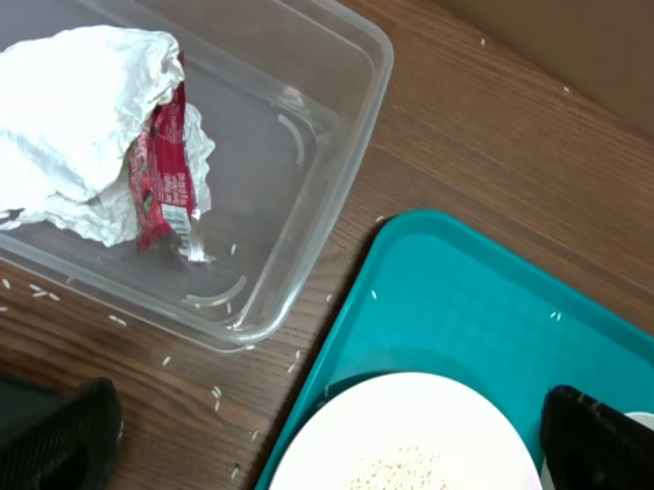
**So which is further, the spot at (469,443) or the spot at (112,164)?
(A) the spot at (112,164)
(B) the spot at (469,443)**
B

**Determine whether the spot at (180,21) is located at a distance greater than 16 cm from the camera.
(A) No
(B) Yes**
B

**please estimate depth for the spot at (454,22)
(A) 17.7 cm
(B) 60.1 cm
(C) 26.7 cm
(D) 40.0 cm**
D

